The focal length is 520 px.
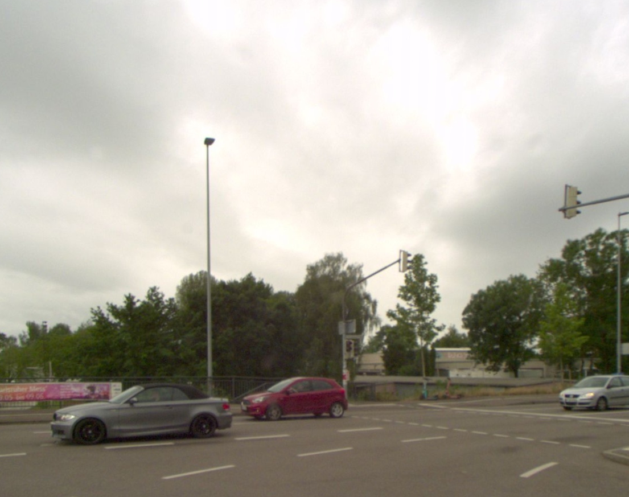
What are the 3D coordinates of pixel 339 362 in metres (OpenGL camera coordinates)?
(2.64, -11.94, -53.66)

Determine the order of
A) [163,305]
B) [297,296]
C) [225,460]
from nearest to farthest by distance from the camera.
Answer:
[225,460] → [163,305] → [297,296]

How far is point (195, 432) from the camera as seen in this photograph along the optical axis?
11877mm

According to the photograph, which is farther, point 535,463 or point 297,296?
point 297,296

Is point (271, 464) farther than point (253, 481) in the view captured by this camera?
Yes

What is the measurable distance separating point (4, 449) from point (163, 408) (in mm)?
3720

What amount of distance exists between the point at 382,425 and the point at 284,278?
42659 millimetres

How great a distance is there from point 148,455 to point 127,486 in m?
3.14

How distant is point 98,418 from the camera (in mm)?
10878

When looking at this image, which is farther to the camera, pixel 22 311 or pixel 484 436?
pixel 22 311

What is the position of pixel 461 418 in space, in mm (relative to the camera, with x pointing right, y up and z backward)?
(5394, -6142, -18254)

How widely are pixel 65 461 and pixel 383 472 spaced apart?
613cm

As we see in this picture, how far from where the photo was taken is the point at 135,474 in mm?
8016

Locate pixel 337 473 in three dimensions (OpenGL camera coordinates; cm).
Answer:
(40, -369, -806)

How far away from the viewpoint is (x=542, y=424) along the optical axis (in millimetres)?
16132

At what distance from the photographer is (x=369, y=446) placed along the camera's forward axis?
443 inches

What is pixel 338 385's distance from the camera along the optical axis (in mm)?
18698

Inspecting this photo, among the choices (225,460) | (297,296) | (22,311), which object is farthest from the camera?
(297,296)

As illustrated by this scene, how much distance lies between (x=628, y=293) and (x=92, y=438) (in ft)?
197

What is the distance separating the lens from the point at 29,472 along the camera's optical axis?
8223 millimetres

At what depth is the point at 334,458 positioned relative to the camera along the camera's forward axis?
9.73 m

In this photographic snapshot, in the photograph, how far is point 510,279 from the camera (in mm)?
67175

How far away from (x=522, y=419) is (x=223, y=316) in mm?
43963
